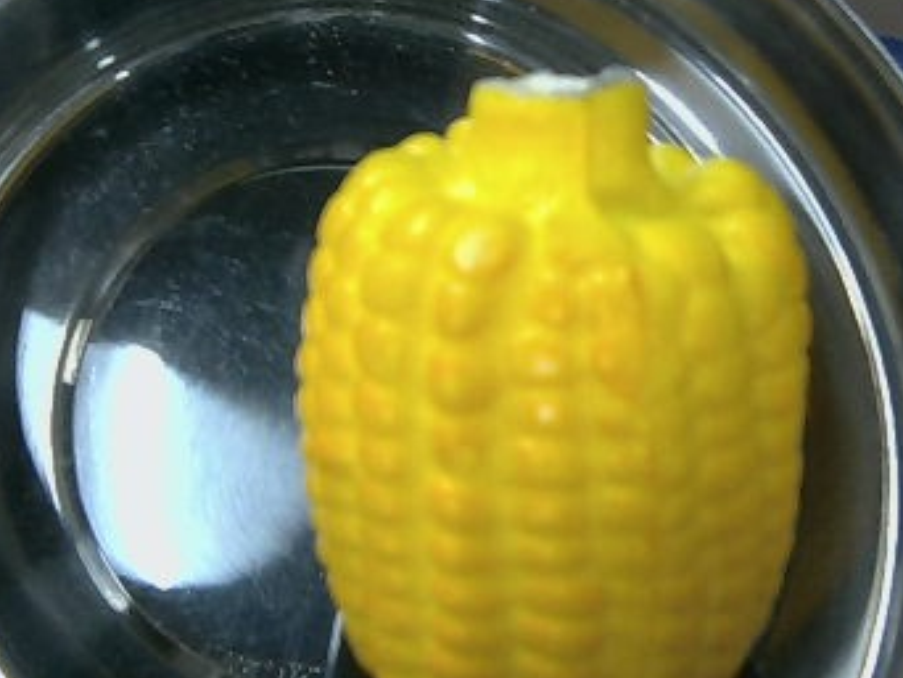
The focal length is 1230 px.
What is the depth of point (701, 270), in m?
0.123
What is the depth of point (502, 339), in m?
0.121
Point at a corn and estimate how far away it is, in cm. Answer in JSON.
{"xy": [553, 357], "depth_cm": 12.0}
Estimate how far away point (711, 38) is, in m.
0.212
